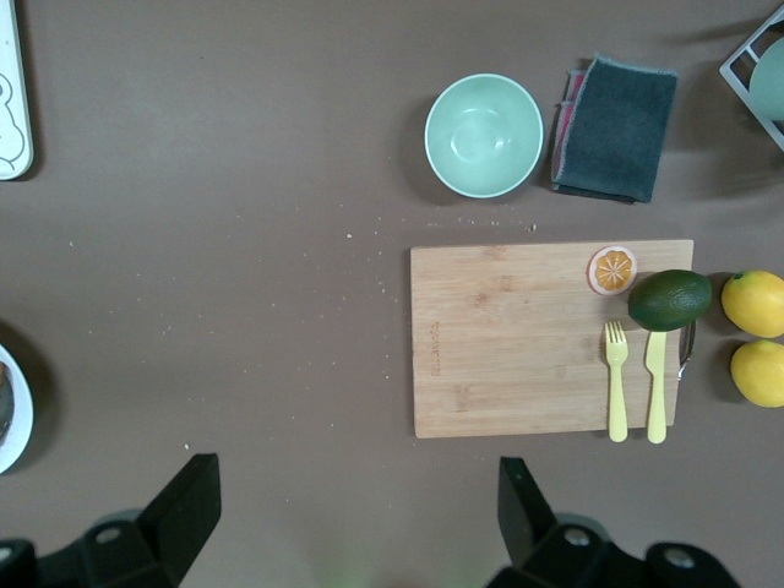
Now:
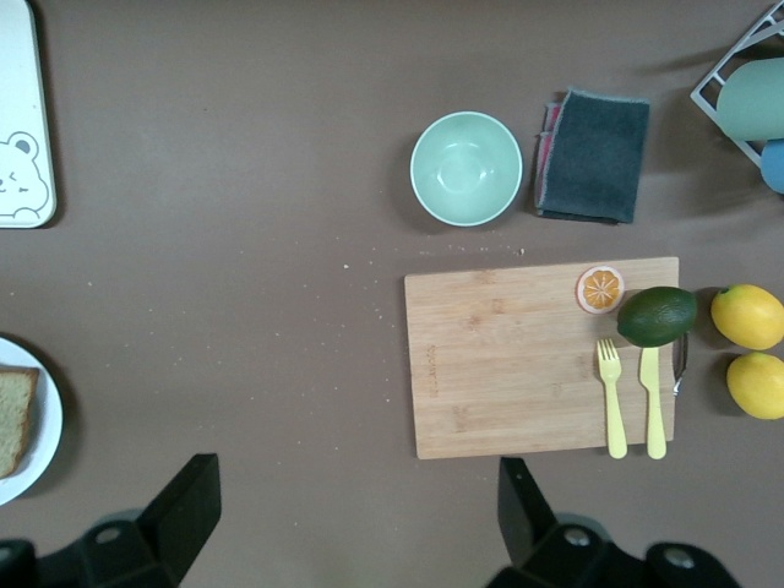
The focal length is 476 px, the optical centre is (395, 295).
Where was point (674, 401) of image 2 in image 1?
[677, 386]
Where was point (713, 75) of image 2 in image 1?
[745, 48]
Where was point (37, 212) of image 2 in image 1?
[11, 163]
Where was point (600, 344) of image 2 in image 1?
[608, 327]
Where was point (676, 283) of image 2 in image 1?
[689, 267]
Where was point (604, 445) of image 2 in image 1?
[605, 428]
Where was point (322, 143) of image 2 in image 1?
[329, 102]
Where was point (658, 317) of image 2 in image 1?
[673, 301]
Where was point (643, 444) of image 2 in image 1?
[644, 428]
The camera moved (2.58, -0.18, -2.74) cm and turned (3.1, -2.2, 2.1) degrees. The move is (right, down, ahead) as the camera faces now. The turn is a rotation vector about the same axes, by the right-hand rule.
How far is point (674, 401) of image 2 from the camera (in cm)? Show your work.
In image 1: (677, 386)
Lens distortion: small
With the camera's turn undone = (677, 386) rotated by (-3.1, 2.2, -2.1) degrees = (710, 404)
Disparity in x = 710 - 674 = 36 px
Pixels from centre = 710 - 395 = 315 px
Depth = (focal length * move right - pixels from centre * move ahead) / disparity = (476 * 2.58 - 315 * (-2.74)) / 36 = (1228.08 - (-863.1)) / 36 = 2091.18 / 36 = 58.1 cm
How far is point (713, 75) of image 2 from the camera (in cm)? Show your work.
In image 1: (745, 48)
Lens distortion: small
With the camera's turn undone = (745, 48) rotated by (-3.1, 2.2, -2.1) degrees = (755, 60)
Disparity in x = 755 - 713 = 42 px
Pixels from centre = 755 - 395 = 360 px
Depth = (focal length * move right - pixels from centre * move ahead) / disparity = (476 * 2.58 - 360 * (-2.74)) / 42 = (1228.08 - (-986.4)) / 42 = 2214.48 / 42 = 52.7 cm
